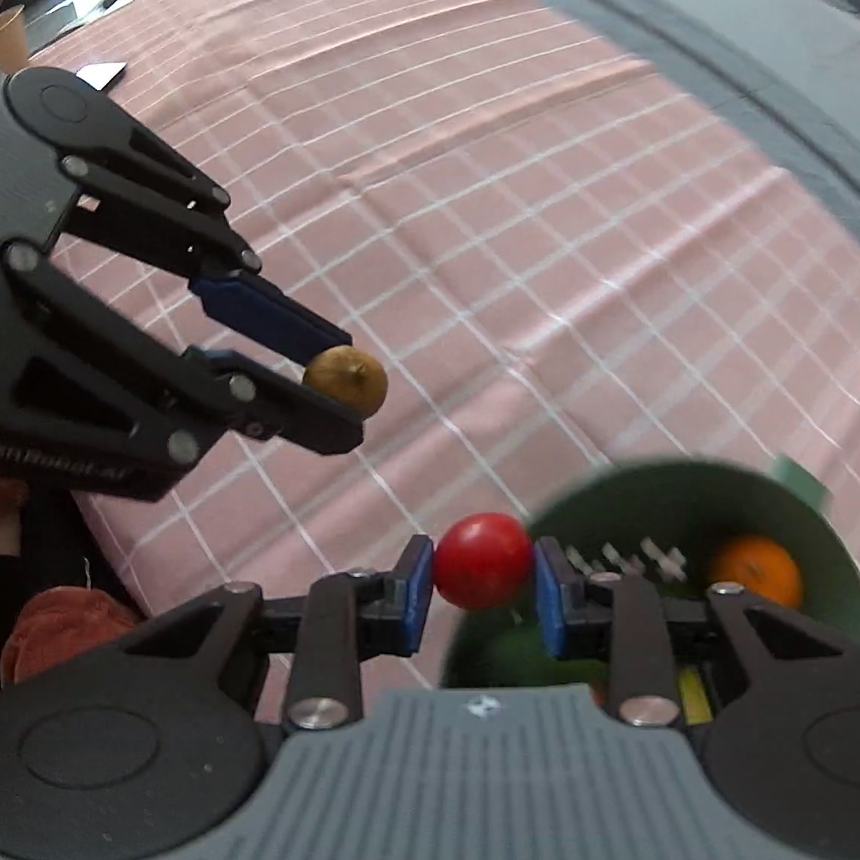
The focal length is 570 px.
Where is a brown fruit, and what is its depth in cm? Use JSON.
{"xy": [347, 380], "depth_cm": 16.5}
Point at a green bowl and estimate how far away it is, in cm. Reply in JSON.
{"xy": [842, 559], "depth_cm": 21.5}
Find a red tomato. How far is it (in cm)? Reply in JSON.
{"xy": [483, 570], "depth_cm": 13.4}
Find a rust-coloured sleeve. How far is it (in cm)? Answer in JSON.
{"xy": [58, 624], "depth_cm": 21.8}
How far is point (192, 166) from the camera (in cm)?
14.6
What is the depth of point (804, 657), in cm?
6.8
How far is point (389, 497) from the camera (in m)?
0.290
